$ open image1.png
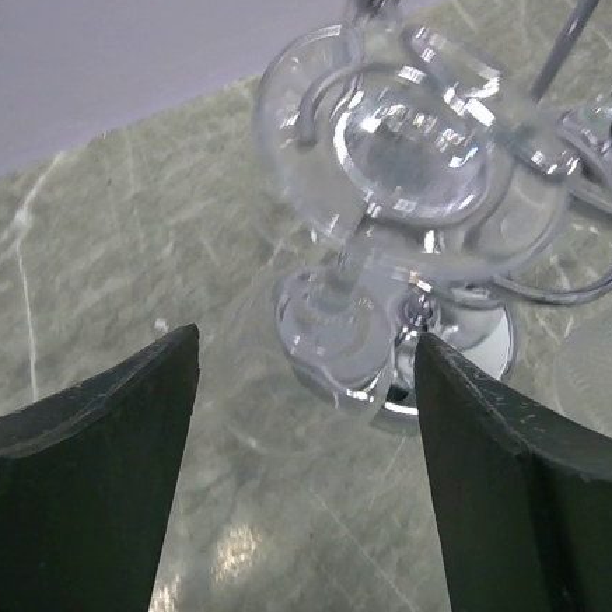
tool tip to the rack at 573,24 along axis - 9.2 cm.
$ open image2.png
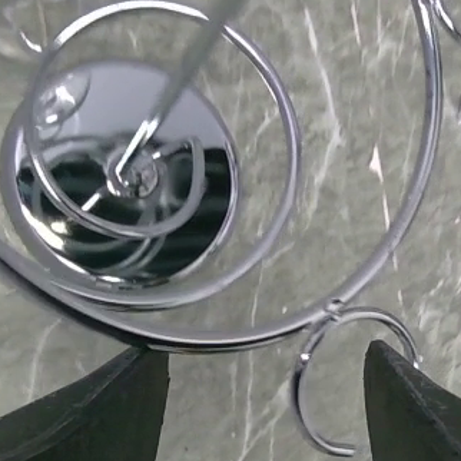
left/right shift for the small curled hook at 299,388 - Right by 1.3 cm.
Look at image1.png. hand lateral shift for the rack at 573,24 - Right by 8.3 cm.
